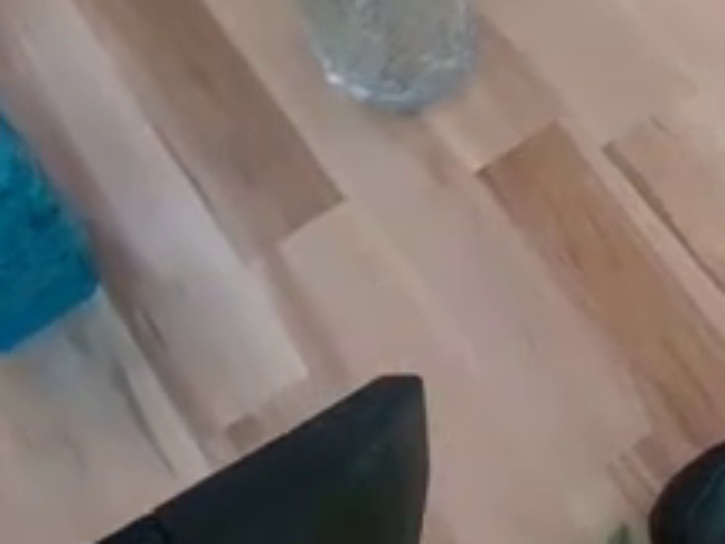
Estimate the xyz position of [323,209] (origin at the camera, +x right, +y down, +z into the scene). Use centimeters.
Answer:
(-1.2, -2.3, 42.2)

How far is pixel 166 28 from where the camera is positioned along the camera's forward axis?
18.51 inches

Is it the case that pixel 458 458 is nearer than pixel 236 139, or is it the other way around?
pixel 458 458

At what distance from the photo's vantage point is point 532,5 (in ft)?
1.438

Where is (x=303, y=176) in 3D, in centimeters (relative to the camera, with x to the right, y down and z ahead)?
(-2.0, -3.6, 42.9)

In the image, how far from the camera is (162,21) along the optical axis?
1.546 feet

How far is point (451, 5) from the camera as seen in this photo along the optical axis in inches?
15.50

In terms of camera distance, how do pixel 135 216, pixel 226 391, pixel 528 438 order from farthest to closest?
pixel 135 216 → pixel 226 391 → pixel 528 438

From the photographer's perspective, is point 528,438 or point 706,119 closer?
point 528,438

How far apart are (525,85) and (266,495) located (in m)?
0.361

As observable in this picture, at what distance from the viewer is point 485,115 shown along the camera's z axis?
42.3cm

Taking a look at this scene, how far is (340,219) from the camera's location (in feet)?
1.372

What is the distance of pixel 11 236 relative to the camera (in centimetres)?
36.4

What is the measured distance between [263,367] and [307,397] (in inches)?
0.78

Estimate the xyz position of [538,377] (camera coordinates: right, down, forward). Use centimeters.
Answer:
(6.1, 3.7, 37.8)

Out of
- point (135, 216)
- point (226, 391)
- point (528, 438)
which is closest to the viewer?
point (528, 438)

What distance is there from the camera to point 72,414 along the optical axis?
41.0 centimetres

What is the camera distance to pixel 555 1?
0.437m

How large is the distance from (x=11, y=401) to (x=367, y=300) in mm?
125

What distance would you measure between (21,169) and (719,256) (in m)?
0.228

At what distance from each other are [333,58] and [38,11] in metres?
0.142

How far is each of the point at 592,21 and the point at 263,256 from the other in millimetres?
157
